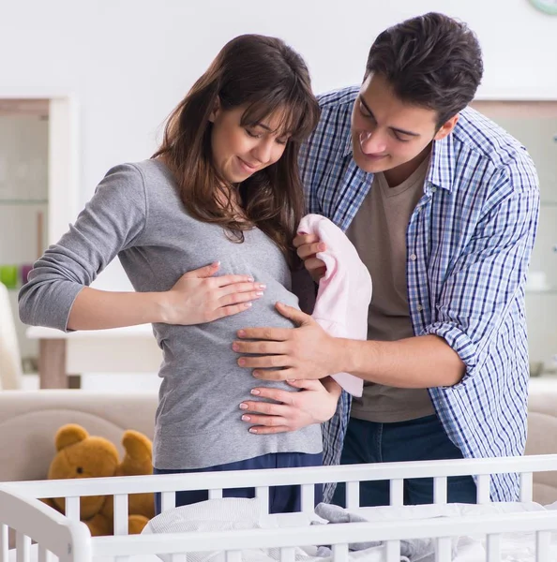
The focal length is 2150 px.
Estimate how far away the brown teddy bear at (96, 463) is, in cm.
405.2
